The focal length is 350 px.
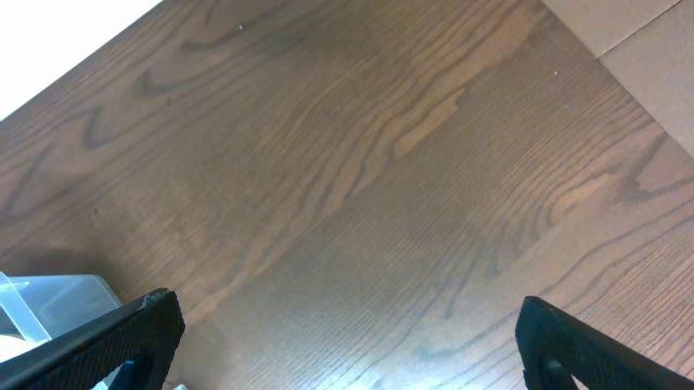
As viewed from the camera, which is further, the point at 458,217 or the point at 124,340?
the point at 458,217

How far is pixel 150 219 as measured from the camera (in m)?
0.420

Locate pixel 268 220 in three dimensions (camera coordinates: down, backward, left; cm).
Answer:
(3.2, -41.7, 8.9)

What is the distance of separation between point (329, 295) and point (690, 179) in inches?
17.63

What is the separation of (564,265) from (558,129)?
0.163 meters

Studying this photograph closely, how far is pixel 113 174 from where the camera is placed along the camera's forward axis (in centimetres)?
42.7

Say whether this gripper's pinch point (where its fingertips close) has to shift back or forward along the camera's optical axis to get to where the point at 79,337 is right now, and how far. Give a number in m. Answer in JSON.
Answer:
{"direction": "back", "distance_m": 0.026}

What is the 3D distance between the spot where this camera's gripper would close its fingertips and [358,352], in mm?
339

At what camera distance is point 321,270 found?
41.0 cm

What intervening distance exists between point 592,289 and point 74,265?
0.609m

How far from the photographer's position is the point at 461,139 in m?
0.423

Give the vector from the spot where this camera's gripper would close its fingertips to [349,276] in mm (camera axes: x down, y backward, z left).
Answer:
(62, -314, -7)

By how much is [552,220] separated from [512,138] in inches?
4.24

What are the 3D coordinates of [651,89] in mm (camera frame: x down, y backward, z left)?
(-127, -425, -375)

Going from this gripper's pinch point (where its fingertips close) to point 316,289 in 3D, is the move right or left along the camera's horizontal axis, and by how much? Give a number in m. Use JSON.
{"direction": "left", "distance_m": 0.032}

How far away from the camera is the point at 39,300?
301 mm

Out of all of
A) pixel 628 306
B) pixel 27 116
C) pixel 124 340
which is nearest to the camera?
pixel 124 340

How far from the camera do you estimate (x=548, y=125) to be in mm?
423

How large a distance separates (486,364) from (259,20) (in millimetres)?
496

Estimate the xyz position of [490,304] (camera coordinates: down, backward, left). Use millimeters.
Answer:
(128, -402, -169)

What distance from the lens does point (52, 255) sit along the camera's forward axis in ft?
1.371

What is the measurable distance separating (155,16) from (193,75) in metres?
0.096

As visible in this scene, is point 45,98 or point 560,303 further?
point 45,98

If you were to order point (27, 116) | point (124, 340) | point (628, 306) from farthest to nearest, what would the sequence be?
1. point (27, 116)
2. point (628, 306)
3. point (124, 340)

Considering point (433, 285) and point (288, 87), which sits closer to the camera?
point (433, 285)

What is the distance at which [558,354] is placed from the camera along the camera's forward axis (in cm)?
7.6

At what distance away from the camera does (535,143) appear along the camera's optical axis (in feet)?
1.381
